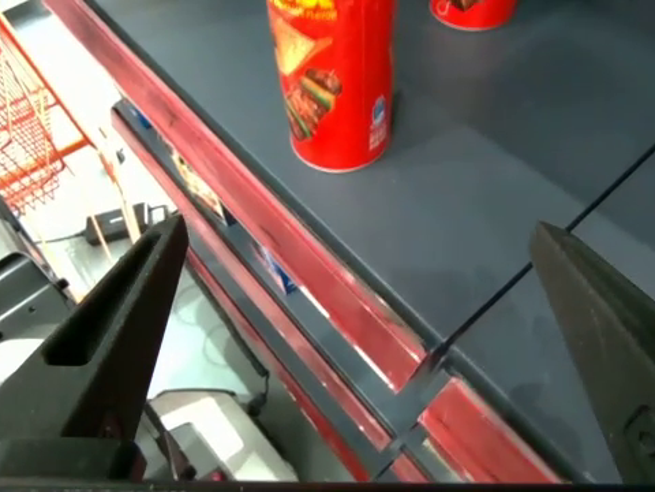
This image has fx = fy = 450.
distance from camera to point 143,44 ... 39.4 cm
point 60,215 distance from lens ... 139.8 cm
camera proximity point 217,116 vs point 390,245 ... point 390,245
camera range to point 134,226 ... 127.8 cm
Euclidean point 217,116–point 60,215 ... 130.2 cm
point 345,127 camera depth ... 25.5 cm
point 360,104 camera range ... 24.2 cm
